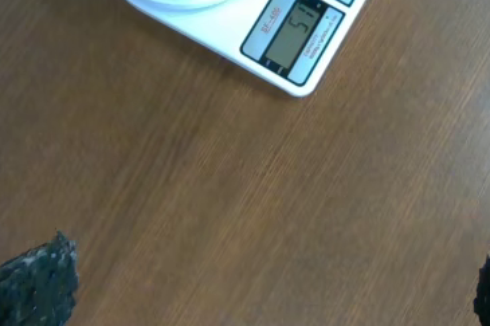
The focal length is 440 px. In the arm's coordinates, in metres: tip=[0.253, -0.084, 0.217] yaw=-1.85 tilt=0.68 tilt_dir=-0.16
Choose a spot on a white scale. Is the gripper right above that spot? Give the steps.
White scale: pixel (270, 10)
Where the gripper would land: (311, 231)
Error right in the picture: about -0.029 m
Error up in the picture: about 0.163 m
Picture right, in the arm's axes = (cos(yaw), sin(yaw)) = (cos(-1.85), sin(-1.85)) = (-0.276, -0.961)
Picture up, in the arm's axes = (-sin(yaw), cos(yaw)) = (0.961, -0.276)
Move = error right * picture right + error up * picture up = -0.029 * (-0.276, -0.961) + 0.163 * (0.961, -0.276) = (0.165, -0.017) m
Target = tip + move = (0.253, -0.084) + (0.165, -0.017) = (0.418, -0.101) m
Length of the move = sqrt(0.165^2 + (-0.017)^2) = 0.166 m
Lined up (within 0.02 m)? 0.166 >= 0.02, so no
